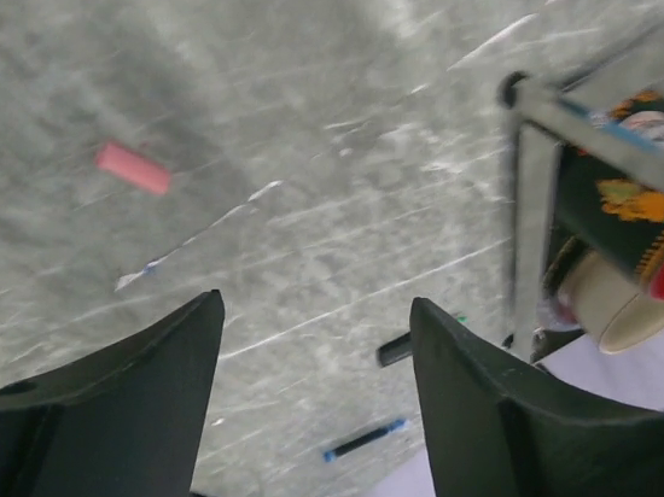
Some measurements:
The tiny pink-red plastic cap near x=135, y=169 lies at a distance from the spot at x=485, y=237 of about 11.7 in.
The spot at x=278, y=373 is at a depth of 14.9 in.
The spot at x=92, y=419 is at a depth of 2.8 in.
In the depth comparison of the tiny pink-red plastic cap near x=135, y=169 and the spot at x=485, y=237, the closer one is the tiny pink-red plastic cap near x=135, y=169.
